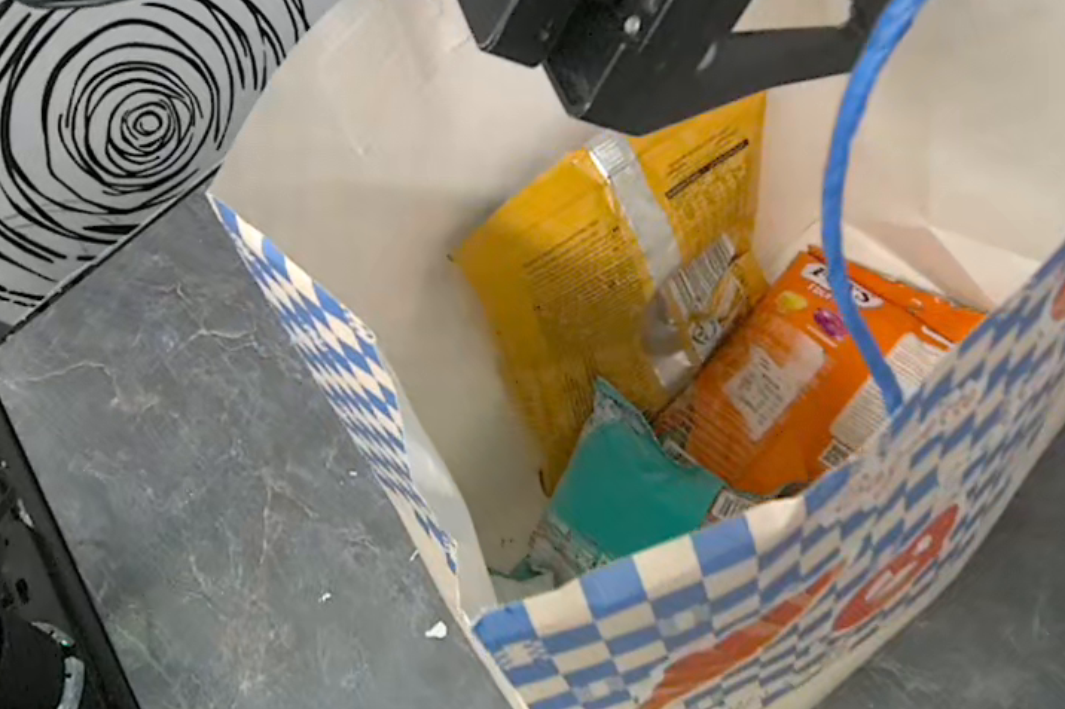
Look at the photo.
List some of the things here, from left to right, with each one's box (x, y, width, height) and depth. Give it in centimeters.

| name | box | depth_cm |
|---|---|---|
| yellow snack bag | [454, 95, 311, 397] | 41.6 |
| teal candy bag | [541, 381, 209, 193] | 43.0 |
| orange candy bag | [657, 245, 328, 253] | 47.0 |

